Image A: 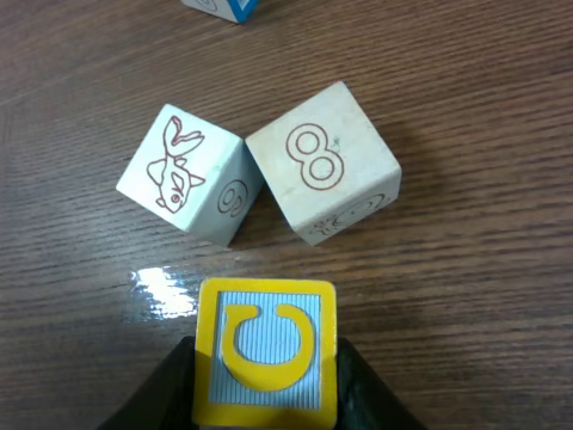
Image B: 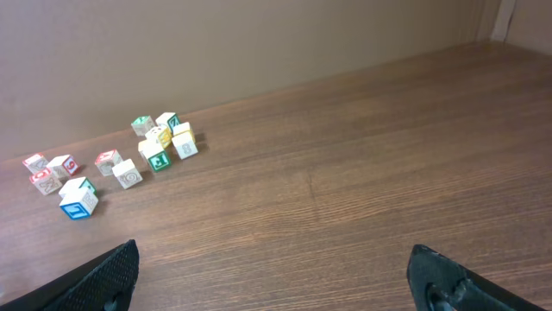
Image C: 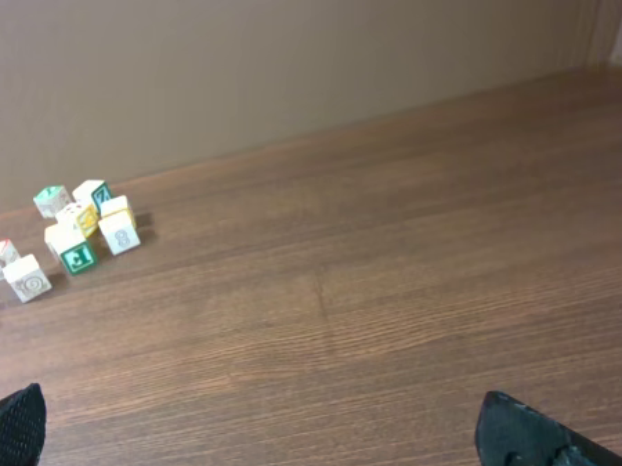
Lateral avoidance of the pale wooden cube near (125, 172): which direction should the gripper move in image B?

right

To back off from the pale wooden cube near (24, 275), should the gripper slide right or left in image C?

right

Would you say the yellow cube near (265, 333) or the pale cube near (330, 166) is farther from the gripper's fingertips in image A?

the pale cube

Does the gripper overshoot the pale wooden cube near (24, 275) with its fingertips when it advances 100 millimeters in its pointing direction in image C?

no

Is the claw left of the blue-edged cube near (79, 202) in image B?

no

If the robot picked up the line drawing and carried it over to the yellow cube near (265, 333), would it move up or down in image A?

down

